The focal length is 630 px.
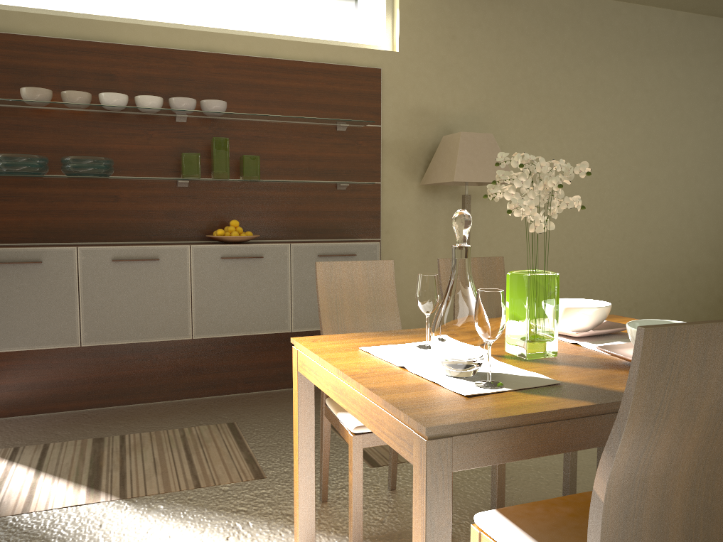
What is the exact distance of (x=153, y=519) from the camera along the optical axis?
2.51 metres

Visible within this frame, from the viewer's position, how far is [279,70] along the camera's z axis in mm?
4215

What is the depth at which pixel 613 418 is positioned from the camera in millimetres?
1422

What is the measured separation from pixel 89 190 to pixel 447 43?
108 inches

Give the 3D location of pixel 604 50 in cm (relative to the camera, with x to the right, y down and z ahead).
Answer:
(202, -183, 524)

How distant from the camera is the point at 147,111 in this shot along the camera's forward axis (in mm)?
3773

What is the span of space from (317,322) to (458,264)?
257 centimetres

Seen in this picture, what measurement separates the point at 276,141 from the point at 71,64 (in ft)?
4.27

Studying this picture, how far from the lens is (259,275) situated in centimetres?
393

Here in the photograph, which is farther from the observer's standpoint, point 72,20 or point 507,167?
point 507,167

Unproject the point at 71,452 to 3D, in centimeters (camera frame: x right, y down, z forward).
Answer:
(-148, 93, 321)

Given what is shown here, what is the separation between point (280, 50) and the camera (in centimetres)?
424

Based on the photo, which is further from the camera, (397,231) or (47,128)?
(397,231)

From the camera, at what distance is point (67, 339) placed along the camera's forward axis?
3549 millimetres

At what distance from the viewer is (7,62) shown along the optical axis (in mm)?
3632

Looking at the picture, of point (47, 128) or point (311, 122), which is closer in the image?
point (47, 128)

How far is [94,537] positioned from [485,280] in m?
1.93

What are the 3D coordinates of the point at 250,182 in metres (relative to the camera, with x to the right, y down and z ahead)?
(-0.73, -0.58, 4.13)

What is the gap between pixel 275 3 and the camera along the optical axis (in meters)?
4.32

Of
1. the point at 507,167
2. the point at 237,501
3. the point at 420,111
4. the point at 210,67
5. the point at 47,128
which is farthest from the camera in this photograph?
the point at 420,111

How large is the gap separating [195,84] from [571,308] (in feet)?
9.56

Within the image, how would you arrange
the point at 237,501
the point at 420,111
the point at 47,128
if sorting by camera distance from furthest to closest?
the point at 420,111
the point at 47,128
the point at 237,501

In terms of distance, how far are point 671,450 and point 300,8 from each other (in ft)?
13.1
